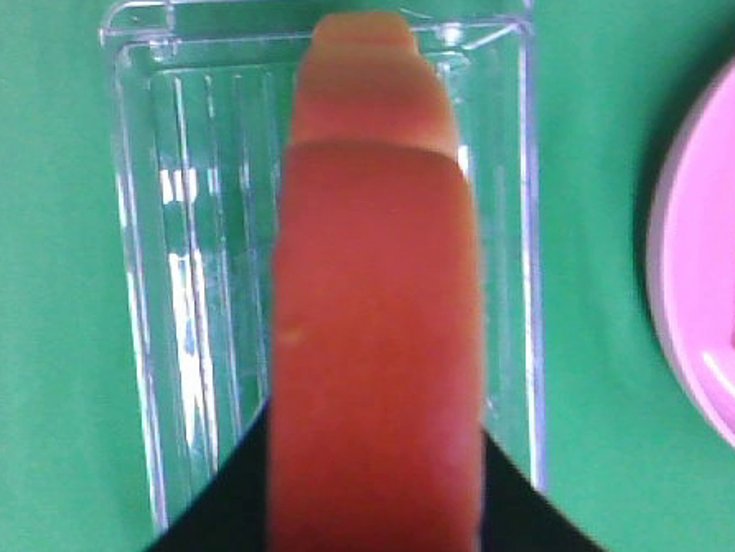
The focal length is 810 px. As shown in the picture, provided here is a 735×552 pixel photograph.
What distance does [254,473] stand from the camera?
9.3cm

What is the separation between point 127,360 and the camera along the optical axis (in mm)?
304

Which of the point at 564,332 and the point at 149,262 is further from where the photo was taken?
the point at 564,332

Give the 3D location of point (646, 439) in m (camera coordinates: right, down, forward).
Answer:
(0.118, 0.069, 0.350)

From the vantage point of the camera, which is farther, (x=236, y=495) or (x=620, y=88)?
(x=620, y=88)

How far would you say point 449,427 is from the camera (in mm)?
68

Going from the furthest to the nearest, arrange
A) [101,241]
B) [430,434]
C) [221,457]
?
[221,457]
[101,241]
[430,434]

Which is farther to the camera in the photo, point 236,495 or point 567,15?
point 567,15

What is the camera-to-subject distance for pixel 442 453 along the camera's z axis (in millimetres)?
68

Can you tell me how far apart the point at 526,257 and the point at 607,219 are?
3.7 cm

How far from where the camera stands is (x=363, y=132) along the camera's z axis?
7.6 centimetres

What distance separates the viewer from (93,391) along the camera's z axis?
0.303 meters

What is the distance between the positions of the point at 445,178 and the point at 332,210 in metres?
0.011

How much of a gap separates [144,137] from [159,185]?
0.018 meters

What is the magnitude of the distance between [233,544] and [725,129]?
298 mm

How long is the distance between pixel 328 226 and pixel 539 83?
10.31 inches

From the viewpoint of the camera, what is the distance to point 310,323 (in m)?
0.067

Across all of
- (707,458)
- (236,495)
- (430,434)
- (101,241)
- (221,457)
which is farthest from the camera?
(707,458)

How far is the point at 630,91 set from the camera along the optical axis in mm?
319

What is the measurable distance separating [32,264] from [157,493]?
0.320ft

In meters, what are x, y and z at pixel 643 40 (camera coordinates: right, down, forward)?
(0.107, -0.092, 0.315)

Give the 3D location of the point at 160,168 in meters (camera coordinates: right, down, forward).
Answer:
(-0.075, -0.039, 0.291)

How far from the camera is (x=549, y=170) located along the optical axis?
0.319m
